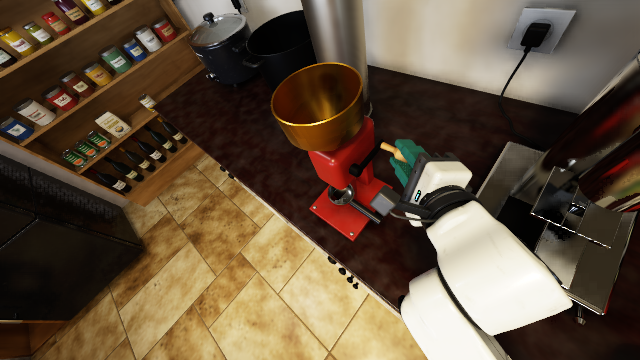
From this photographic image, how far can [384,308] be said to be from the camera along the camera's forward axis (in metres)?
1.169

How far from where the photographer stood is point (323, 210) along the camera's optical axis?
1.823 feet

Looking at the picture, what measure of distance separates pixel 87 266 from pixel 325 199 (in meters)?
1.835

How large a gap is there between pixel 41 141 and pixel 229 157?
1.745m

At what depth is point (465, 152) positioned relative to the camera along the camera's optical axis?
557 mm

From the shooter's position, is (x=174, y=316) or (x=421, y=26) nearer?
(x=421, y=26)

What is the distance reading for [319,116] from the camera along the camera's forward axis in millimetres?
375

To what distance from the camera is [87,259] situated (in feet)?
4.718

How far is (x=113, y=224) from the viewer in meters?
1.680

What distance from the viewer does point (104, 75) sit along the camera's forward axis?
4.741ft

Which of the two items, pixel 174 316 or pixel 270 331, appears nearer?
pixel 270 331

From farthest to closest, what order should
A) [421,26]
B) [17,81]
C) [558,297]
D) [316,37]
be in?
[17,81] → [421,26] → [316,37] → [558,297]

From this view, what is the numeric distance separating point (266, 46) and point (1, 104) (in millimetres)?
1762

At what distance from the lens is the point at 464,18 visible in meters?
0.551

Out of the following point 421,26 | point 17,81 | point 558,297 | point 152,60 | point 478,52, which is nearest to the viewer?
point 558,297

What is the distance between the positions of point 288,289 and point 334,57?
126.4cm

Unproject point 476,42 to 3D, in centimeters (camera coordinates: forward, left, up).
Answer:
(57.1, -39.8, 35.0)

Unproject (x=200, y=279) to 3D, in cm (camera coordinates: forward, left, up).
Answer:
(150.6, 80.2, -66.8)

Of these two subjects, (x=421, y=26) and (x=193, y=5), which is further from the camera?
(x=193, y=5)

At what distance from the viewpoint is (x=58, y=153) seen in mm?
1585

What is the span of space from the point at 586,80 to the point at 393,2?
48.9 centimetres

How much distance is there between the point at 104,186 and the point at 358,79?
7.192ft

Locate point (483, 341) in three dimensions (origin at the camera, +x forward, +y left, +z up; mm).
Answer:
(197, -143, -142)
